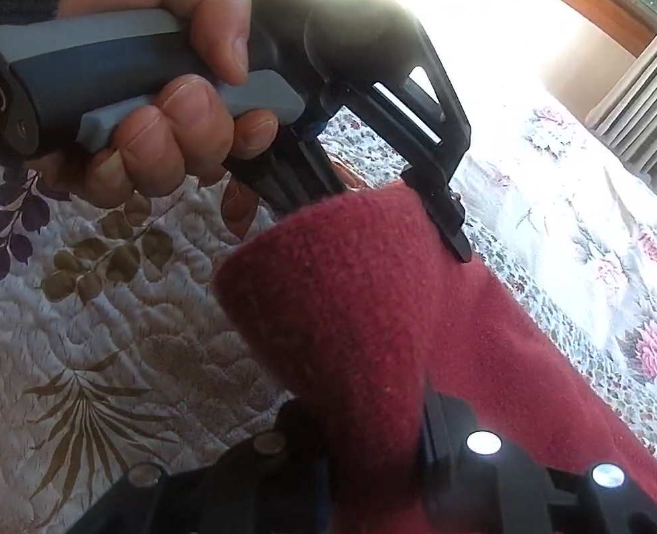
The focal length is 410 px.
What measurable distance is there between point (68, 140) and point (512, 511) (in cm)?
13.8

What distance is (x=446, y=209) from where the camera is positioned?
0.192 metres

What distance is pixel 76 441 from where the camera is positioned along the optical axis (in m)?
0.186

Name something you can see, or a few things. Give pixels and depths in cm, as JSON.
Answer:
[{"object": "leaf-printed quilt", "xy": [38, 336], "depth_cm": 20.5}, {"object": "floral duvet", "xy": [641, 262], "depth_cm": 70.5}]

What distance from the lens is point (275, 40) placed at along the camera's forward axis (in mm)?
147

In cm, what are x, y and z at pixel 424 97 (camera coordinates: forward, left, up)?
(17.0, -4.2, 7.6)

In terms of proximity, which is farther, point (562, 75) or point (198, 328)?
point (562, 75)

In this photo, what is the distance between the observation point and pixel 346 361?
0.086 meters

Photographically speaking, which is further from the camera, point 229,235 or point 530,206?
point 530,206

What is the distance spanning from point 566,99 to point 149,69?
6.159ft

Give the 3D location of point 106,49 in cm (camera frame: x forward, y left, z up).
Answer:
(9.2, 6.4, 6.0)

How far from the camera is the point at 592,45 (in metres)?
1.260

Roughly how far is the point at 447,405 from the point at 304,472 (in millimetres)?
40

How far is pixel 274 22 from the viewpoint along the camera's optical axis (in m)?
0.144

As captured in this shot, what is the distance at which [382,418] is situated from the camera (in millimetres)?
87

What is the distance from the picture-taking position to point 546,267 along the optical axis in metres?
0.624

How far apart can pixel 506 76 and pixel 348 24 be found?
3.548 ft

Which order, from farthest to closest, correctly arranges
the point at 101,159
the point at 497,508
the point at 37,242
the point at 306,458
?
the point at 37,242, the point at 101,159, the point at 306,458, the point at 497,508
